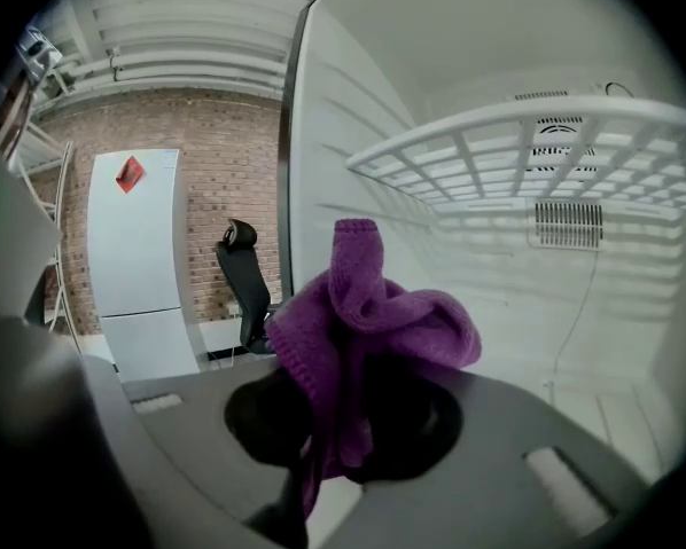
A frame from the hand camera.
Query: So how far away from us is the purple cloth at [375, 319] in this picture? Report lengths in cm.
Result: 8.0
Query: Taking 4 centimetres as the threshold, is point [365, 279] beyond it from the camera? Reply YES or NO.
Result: YES
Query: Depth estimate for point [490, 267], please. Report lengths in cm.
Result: 16.9
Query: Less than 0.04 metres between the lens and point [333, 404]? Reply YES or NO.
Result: NO
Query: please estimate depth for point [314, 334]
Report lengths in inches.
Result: 3.2
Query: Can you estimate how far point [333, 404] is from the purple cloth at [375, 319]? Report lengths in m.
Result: 0.048
